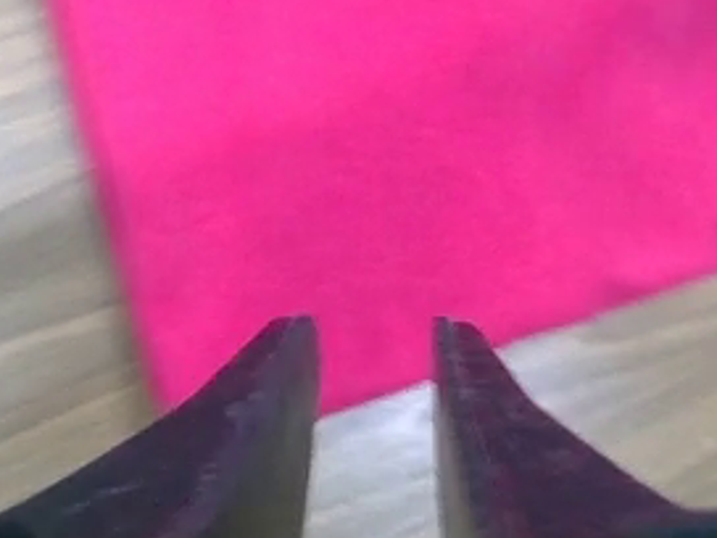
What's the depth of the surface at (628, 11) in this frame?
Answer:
0.252m
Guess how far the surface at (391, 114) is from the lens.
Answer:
0.230m
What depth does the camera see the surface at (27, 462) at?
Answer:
0.212m
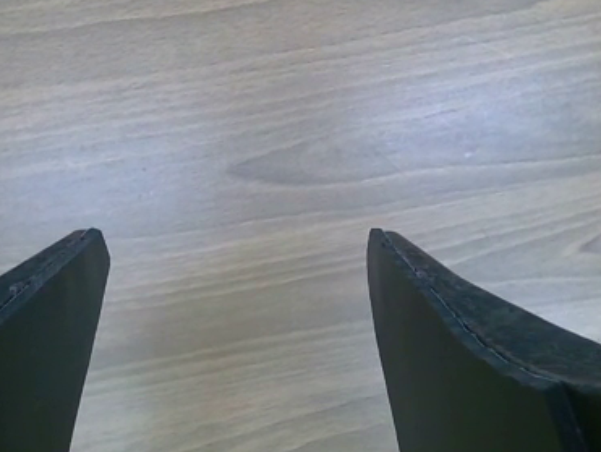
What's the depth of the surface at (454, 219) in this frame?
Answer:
0.312m
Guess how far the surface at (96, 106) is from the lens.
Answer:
0.289m
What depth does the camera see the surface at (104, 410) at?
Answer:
0.290m
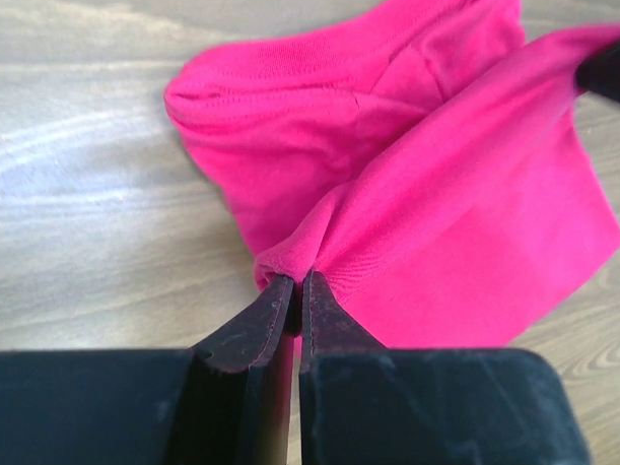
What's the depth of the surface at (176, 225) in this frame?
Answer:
0.200m
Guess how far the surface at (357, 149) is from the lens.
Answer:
0.211m
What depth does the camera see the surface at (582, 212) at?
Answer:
0.266m
